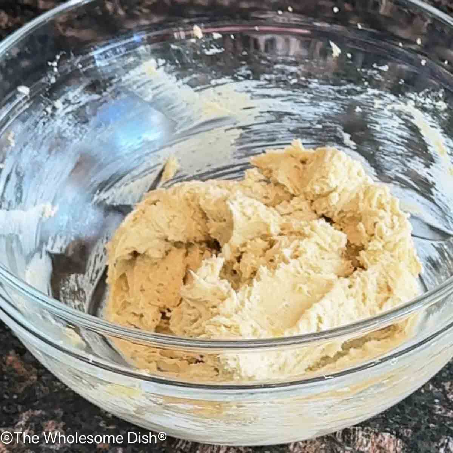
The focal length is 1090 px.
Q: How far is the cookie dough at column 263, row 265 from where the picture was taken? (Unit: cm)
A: Approx. 52.4 centimeters
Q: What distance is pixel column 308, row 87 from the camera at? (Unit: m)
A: Approx. 0.615 meters
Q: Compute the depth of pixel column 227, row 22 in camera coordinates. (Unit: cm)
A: Approx. 60.8 centimeters
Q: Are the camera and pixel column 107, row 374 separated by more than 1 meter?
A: No
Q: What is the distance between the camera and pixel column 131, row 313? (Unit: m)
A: Approx. 0.539 meters
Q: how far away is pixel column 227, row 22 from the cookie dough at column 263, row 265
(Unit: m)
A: Approx. 0.158 meters
